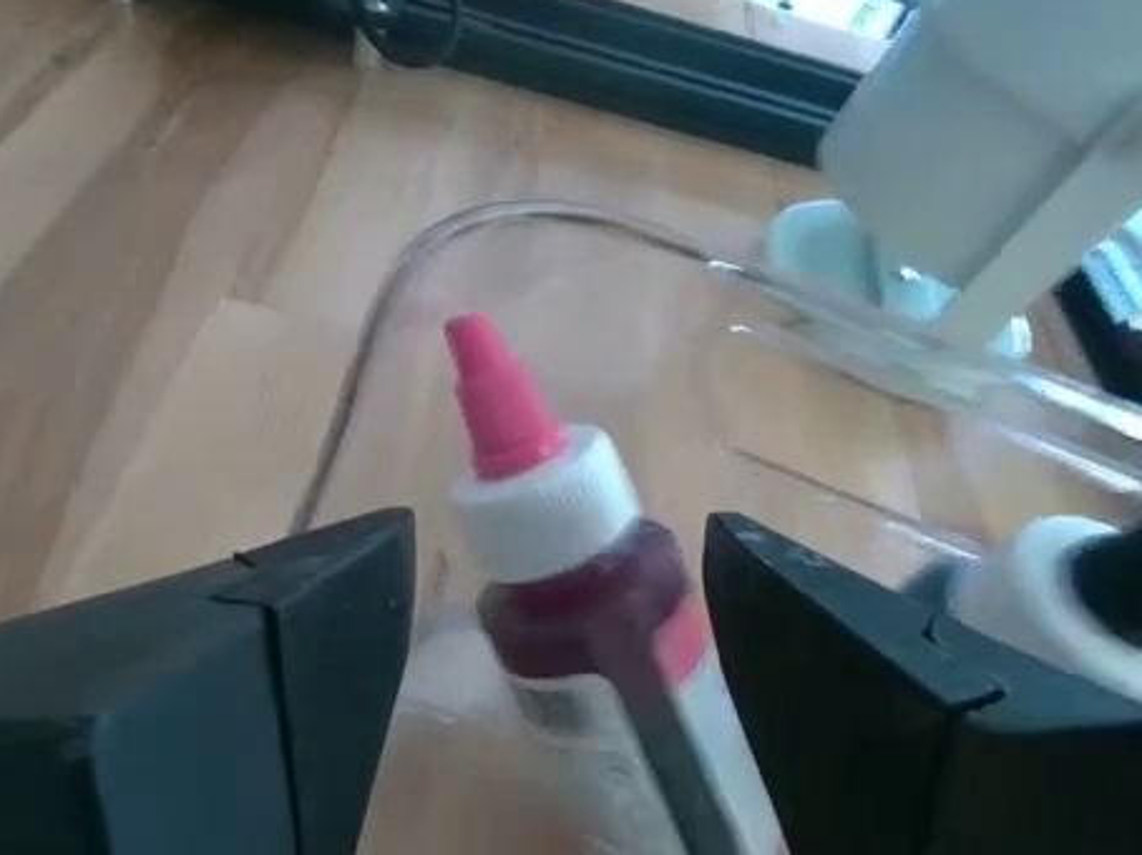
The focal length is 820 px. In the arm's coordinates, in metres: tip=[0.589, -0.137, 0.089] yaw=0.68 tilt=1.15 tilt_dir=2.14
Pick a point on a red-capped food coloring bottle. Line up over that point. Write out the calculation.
Red-capped food coloring bottle: at (554, 541)
Spot straight below the gripper: (550, 586)
Gap right in the picture ≈ 0.000 m
Gap up in the picture ≈ 0.004 m
Picture right, in the arm's axes = (cos(yaw), sin(yaw)) = (cos(0.68), sin(0.68)) = (0.778, 0.629)
Picture up, in the arm's axes = (-sin(yaw), cos(yaw)) = (-0.629, 0.778)
Move = gap right · picture right + gap up · picture up = 0.000 · (0.778, 0.629) + 0.004 · (-0.629, 0.778) = (-0.003, 0.003) m
Goal = tip + move = (0.589, -0.137) + (-0.003, 0.003) = (0.586, -0.134) m
Distance to move = √((-0.003)² + 0.003²) = 0.004 m
Lined up before moving (within 0.02 m)? 0.004 < 0.02, so yes
